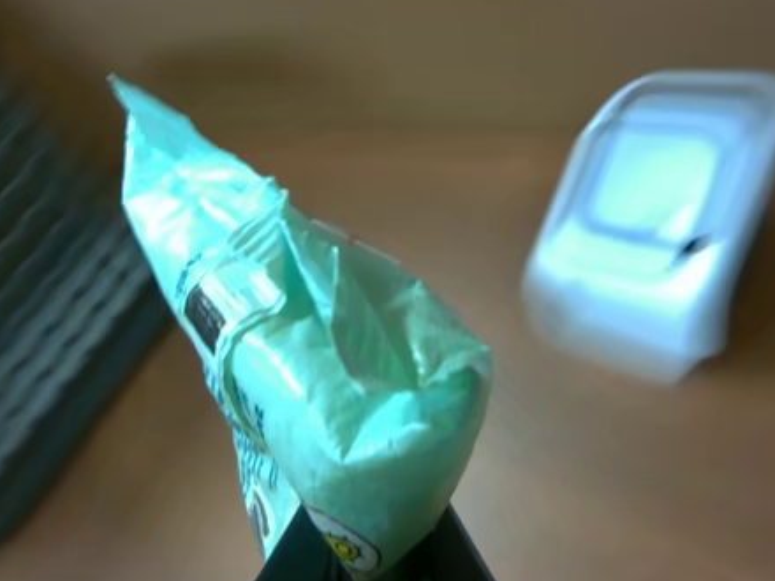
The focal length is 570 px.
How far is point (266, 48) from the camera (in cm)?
55.1
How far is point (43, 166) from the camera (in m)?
0.439
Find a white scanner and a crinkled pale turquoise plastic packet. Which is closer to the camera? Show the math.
White scanner: at (679, 154), depth ≈ 27.7 cm
Crinkled pale turquoise plastic packet: at (346, 365), depth ≈ 6.9 cm
Compare the depths: 6.9 < 27.7
Closer: crinkled pale turquoise plastic packet
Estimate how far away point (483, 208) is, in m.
0.433
